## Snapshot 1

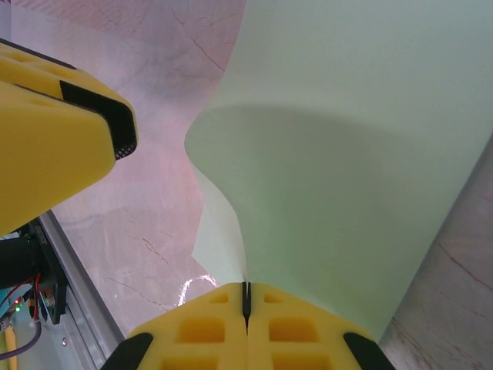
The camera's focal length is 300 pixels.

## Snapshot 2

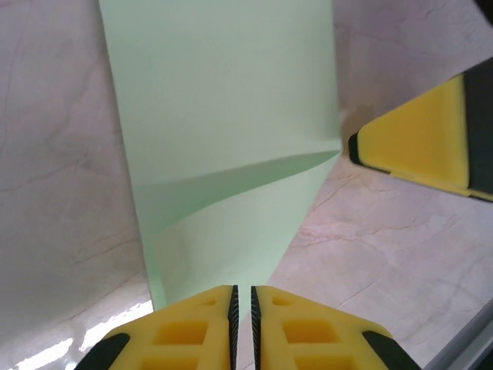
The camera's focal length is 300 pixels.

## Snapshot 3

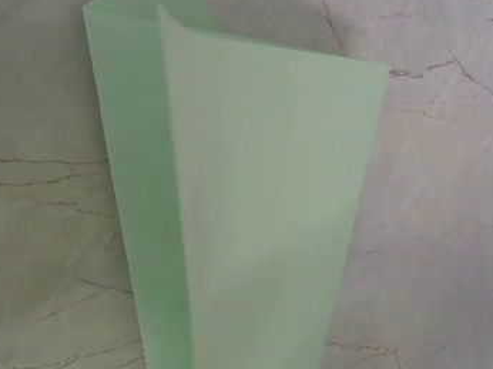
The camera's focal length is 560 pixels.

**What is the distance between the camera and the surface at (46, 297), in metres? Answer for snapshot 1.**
0.379 m

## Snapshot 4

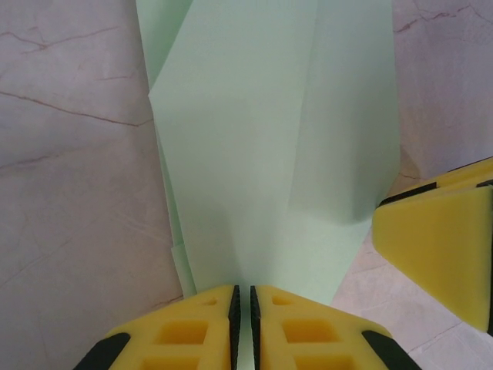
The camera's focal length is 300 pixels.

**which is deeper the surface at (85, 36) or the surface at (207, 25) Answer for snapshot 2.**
The surface at (207, 25)

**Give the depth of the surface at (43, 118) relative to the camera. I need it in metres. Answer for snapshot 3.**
0.101 m

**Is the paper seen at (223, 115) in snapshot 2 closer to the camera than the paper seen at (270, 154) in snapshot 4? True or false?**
False

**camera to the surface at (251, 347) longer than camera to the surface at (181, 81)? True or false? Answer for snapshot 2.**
True

